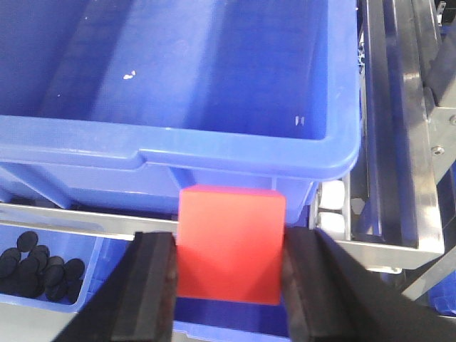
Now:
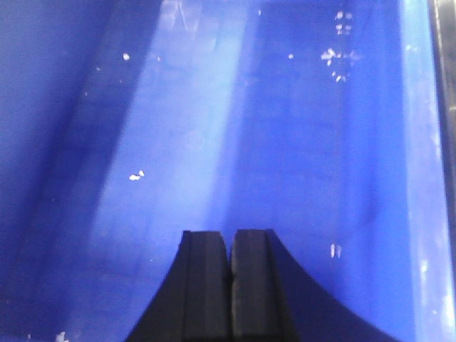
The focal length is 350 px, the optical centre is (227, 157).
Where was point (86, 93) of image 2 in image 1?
[86, 17]
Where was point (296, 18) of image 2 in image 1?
out of view
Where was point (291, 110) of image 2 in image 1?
[263, 21]
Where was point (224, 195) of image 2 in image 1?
[204, 86]
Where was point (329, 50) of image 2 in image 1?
out of view
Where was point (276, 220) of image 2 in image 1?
[249, 102]
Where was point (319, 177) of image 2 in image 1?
[287, 69]
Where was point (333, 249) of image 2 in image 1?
[297, 119]
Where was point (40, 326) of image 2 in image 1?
hidden
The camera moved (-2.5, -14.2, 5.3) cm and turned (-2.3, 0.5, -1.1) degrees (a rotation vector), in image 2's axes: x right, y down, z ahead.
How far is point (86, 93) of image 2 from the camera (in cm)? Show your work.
In image 1: (86, 17)
Lens distortion: small
Corrected for the turn = (86, 17) rotated by (2.3, -0.5, 1.1) degrees = (83, -3)
Parallax in y = -3 - 93 = -96 px
Pixels from centre = -3 - 157 = -160 px
Depth = (focal length * move down - pixels from centre * move ahead) / parallax = (350 * (-14.2) - (-160) * 5.3) / (-96) = (-4970 - (-848)) / (-96) = -4122 / (-96) = 42.9 cm
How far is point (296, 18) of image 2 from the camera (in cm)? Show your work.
In image 1: out of view, so can't triangulate
Depth by eye: about 46.6 cm
